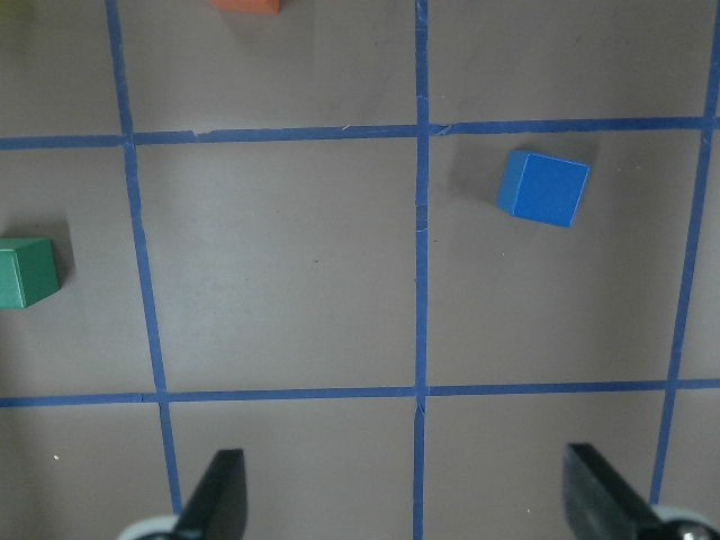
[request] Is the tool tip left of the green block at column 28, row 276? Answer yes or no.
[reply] No
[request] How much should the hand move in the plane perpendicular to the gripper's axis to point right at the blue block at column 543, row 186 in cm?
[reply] The lateral and vertical move bringing the gripper in line with the blue block at column 543, row 186 is 12.4 cm to the right and 9.4 cm up.
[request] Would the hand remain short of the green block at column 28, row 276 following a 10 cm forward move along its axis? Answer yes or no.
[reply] Yes
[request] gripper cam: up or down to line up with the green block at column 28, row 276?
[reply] Judging by the wrist camera, the tool tip reaches alignment with the green block at column 28, row 276 by moving up.
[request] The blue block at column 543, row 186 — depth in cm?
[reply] Looking through the camera, the blue block at column 543, row 186 is about 39.5 cm away.
